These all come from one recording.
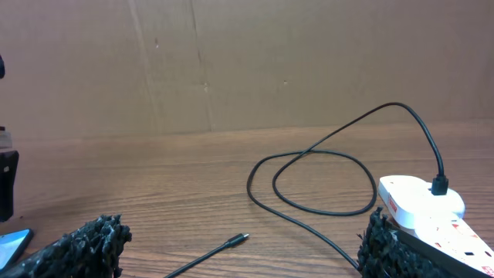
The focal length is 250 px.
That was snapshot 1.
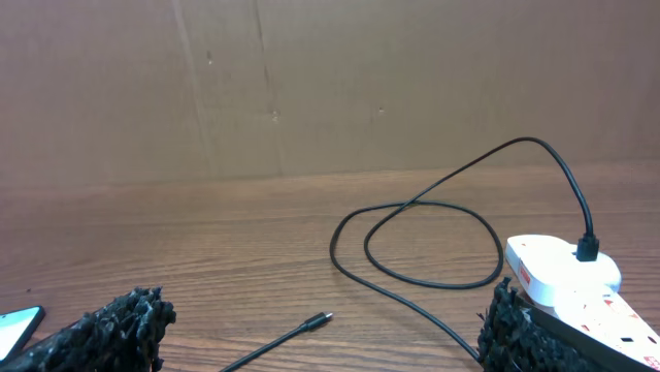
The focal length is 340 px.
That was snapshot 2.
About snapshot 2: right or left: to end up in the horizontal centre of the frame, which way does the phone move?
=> right
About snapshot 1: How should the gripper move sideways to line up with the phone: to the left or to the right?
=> left
